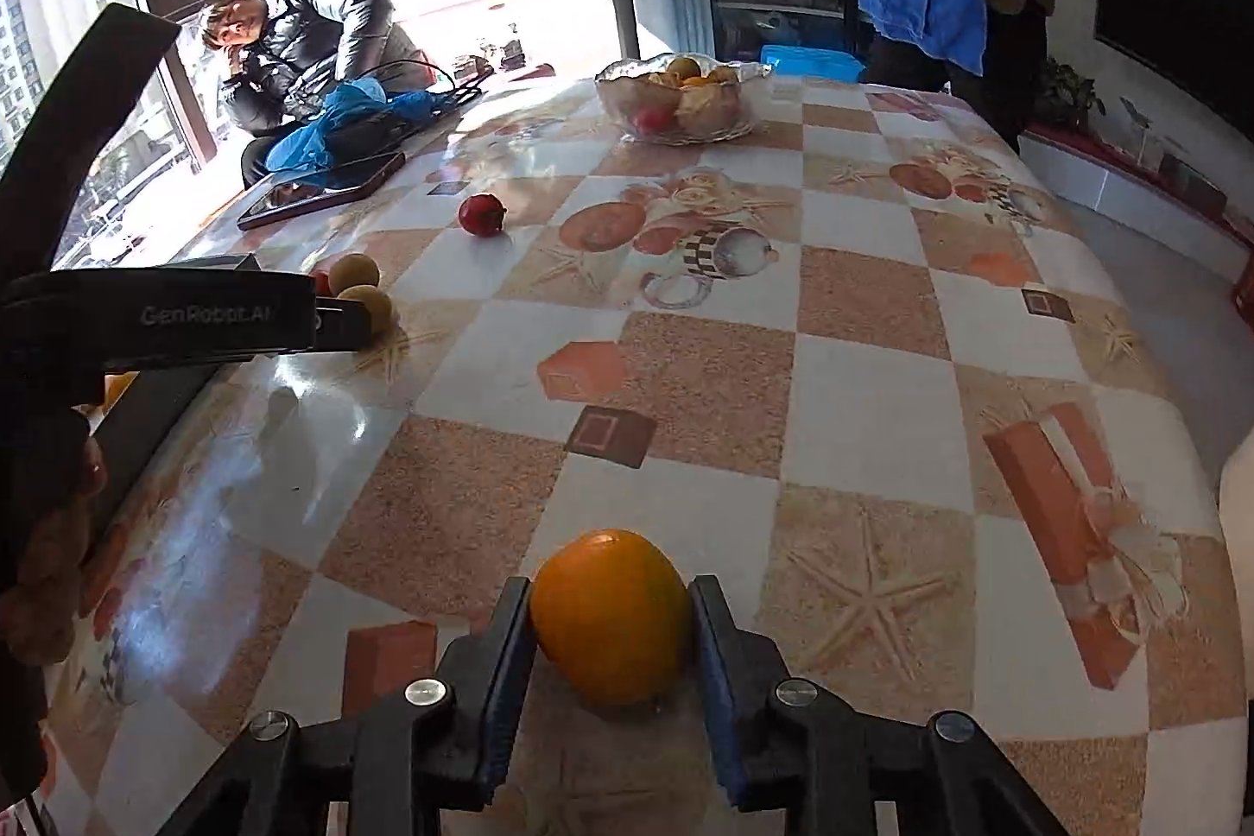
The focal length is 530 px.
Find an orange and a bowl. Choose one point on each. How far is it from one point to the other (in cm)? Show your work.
Orange: pixel (608, 603), depth ≈ 9.6 cm
Bowl: pixel (661, 108), depth ≈ 28.2 cm
Gap across the image ≈ 24.6 cm
Depth gap = 28.2 − 9.6 = 18.6 cm
Total distance = √(gap across the image² + depth gap²) = √(24.6² + 18.6²) = 30.8 cm
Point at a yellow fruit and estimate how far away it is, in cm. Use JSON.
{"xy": [388, 318], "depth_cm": 21.1}
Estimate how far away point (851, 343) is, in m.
0.176
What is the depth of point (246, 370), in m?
0.218
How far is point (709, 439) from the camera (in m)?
0.158
